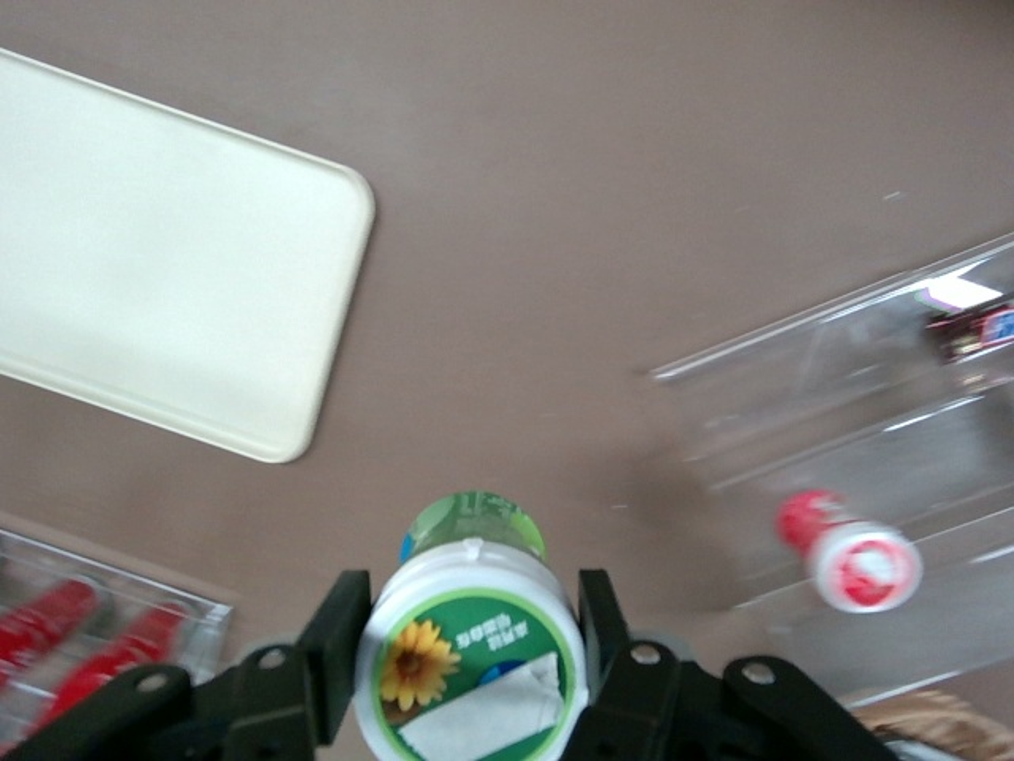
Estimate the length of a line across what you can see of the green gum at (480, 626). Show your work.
Physical size ≈ 4.7 cm
Edge pixels: (366, 626), (575, 626)
Size in pixels = 575 - 366 = 209 px
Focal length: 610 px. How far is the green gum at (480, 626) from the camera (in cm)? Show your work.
Depth = focal length × physical size / size in pixels = 610 × 4.7 / 209 = 13.7 cm
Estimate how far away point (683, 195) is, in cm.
50.7
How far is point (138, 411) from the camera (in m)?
0.549
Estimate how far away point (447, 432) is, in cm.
54.6
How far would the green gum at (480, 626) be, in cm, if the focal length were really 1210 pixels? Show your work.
Depth = focal length × physical size / size in pixels = 1210 × 4.7 / 209 = 27.2 cm
